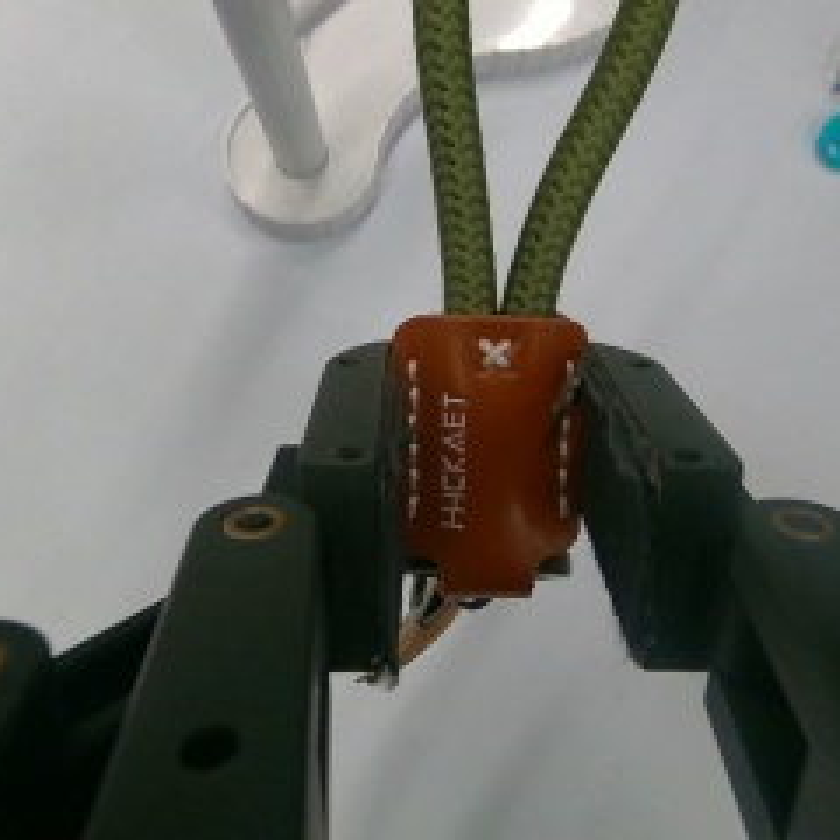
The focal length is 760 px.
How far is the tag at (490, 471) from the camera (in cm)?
9.5
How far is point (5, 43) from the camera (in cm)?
29.8
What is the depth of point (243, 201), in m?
0.28
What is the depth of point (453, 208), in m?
0.09
